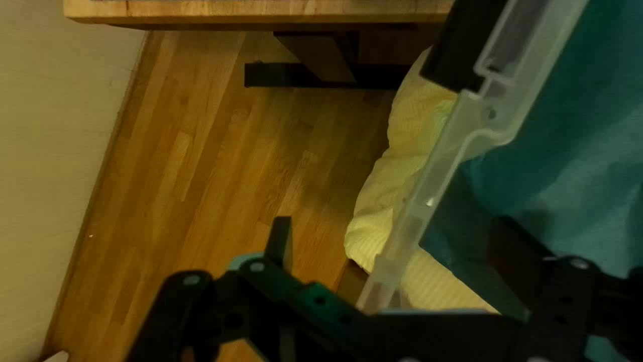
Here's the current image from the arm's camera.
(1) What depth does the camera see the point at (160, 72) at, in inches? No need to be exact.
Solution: Looks like 56 inches.
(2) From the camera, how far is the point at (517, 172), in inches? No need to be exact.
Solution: Looks like 7 inches.
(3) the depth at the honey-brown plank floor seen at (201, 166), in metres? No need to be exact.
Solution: Somewhere near 1.42 metres.
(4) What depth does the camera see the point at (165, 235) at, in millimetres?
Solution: Maybe 1488 millimetres.
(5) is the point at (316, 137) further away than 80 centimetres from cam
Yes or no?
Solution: yes
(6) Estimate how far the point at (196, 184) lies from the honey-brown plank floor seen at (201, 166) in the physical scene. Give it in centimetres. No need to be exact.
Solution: About 8 centimetres.
